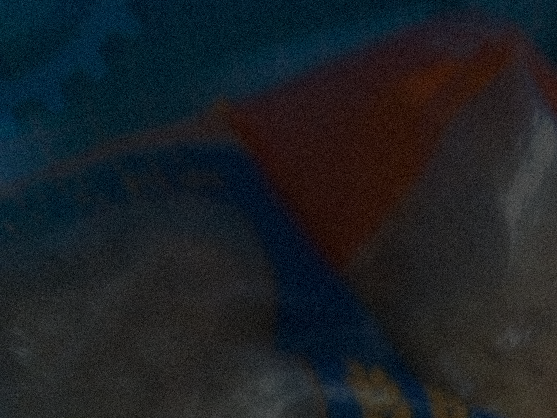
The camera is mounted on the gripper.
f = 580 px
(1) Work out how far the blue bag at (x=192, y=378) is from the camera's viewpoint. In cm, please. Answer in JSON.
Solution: {"estimate_cm": 14.1}
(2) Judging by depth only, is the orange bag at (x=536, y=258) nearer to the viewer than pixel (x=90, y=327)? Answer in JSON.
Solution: {"estimate": false}
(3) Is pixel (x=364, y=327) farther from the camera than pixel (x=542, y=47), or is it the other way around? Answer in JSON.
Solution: {"estimate": "pixel (x=542, y=47)"}
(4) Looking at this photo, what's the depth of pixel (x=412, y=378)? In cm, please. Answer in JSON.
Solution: {"estimate_cm": 14.8}
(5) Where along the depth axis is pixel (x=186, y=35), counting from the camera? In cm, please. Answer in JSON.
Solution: {"estimate_cm": 42.3}
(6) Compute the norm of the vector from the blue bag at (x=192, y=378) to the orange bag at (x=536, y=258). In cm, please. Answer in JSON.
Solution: {"estimate_cm": 10.5}
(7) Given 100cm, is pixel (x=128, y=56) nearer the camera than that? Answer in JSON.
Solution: {"estimate": true}
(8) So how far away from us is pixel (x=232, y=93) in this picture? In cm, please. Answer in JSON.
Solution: {"estimate_cm": 45.9}
